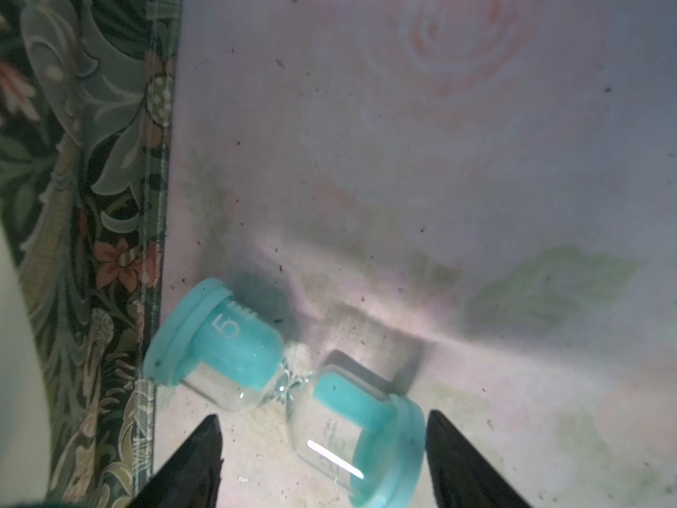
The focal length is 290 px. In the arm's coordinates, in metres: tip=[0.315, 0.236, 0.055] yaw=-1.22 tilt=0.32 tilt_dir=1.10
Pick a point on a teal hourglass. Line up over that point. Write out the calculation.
Teal hourglass: at (256, 363)
Going straight down, the gripper lands at: (334, 354)
Offset right in the image ~ -0.027 m
Offset up in the image ~ 0.007 m (measured in the arm's xy plane; from this camera angle, the point appears below the landing spot)
Image right, in the arm's axes = (cos(yaw), sin(yaw)) = (cos(-1.22), sin(-1.22)) = (0.344, -0.939)
Image up, in the arm's axes = (-sin(yaw), cos(yaw)) = (0.939, 0.344)
Move = offset right * image right + offset up * image up = -0.027 * (0.344, -0.939) + 0.007 * (0.939, 0.344) = (-0.003, 0.028) m
Goal = tip + move = (0.315, 0.236) + (-0.003, 0.028) = (0.312, 0.264) m
Distance to move = sqrt((-0.003)**2 + 0.028**2) = 0.028 m
Lined up to begin with (within 0.02 m)? 0.028 >= 0.02, so no
